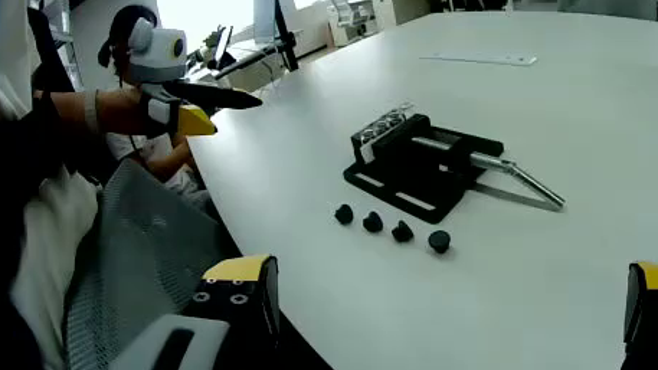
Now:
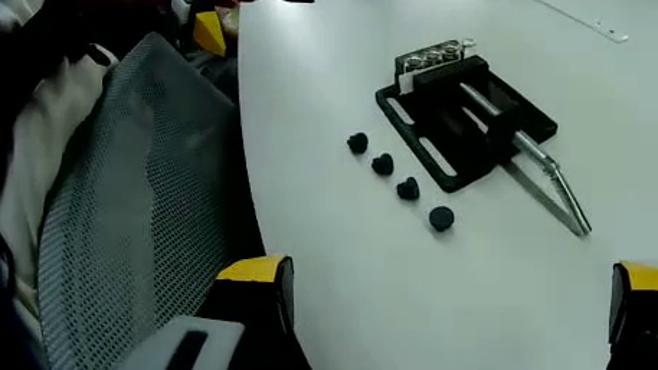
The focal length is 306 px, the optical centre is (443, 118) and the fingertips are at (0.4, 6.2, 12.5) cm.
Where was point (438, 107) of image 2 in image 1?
[400, 165]
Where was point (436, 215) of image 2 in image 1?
[434, 238]
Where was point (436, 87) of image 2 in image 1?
[393, 147]
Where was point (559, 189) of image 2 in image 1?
[525, 182]
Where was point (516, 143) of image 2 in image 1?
[474, 163]
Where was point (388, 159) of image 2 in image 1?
[375, 215]
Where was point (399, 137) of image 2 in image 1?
[376, 198]
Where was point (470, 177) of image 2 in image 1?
[448, 207]
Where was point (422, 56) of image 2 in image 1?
[373, 128]
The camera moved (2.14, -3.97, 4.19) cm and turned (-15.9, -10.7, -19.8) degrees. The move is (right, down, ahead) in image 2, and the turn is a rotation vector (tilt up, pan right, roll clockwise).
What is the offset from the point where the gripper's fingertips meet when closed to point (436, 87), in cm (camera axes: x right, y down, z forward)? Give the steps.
Same point in image 1: (393, 147)
Lens distortion: small
Without the rotation = (393, 147) rotated by (15.9, 10.7, 19.8) degrees = (457, 54)
Shift in y = 54 - 87 = -33 px
Pixels from centre = 54 - 118 = -64 px
Depth = (focal length * move down - pixels from centre * move ahead) / shift = (306 * (-3.97) - (-64) * 4.19) / (-33) = (-1214.82 - (-268.16)) / (-33) = -946.66 / (-33) = 28.7 cm
Right of the camera = (x - centre x) * depth / focal length = (436 - 443) * 28.7 / 306 = -0.7 cm
Down from the camera = (y - centre y) * depth / focal length = (87 - 118) * 28.7 / 306 = -2.9 cm
Offset = (right, down, depth) - fingertips = (-0.7, -2.9, 28.7) - (0.4, 6.2, 12.5) = (-1.1, -9.1, 16.2) cm
Between the fingers? no
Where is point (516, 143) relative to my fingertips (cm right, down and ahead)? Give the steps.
Same point in image 1: (474, 163)
Lens distortion: small
Without the rotation = (474, 163) rotated by (15.9, 10.7, 19.8) degrees = (529, 97)
Shift in y = 97 - 143 = -46 px
Pixels from centre = 97 - 118 = -21 px
Depth = (focal length * move down - pixels from centre * move ahead) / shift = (306 * (-3.97) - (-21) * 4.19) / (-46) = (-1214.82 - (-87.99)) / (-46) = -1126.83 / (-46) = 24.5 cm
Right of the camera = (x - centre x) * depth / focal length = (516 - 443) * 24.5 / 306 = 5.8 cm
Down from the camera = (y - centre y) * depth / focal length = (143 - 118) * 24.5 / 306 = 2.0 cm
Offset = (right, down, depth) - fingertips = (5.8, 2.0, 24.5) - (0.4, 6.2, 12.5) = (5.4, -4.2, 12.0) cm
Between the fingers? no
